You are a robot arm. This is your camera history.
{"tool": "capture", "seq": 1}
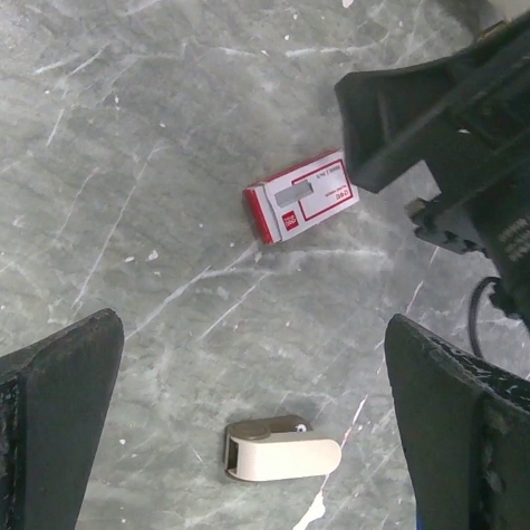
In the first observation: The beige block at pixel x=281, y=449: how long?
2.6 inches
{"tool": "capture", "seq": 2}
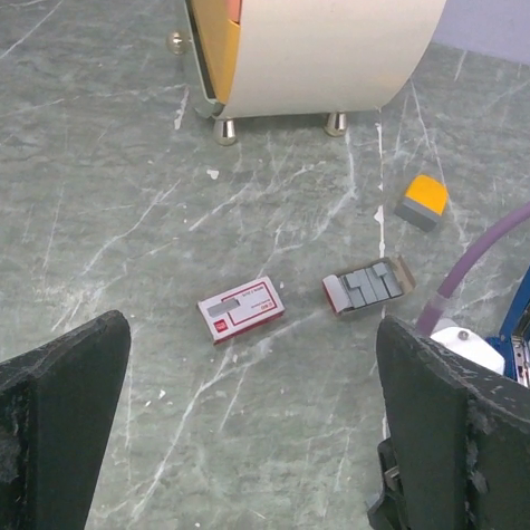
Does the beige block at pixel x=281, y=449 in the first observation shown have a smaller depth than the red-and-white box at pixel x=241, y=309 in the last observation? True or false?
True
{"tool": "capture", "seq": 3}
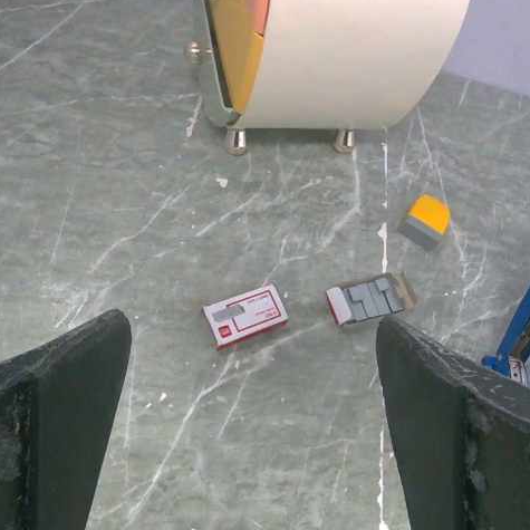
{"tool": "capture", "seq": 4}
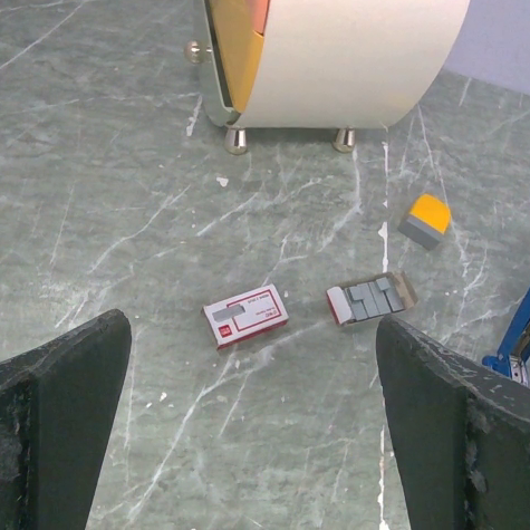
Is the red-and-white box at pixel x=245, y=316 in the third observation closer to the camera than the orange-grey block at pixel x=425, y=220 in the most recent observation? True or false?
True
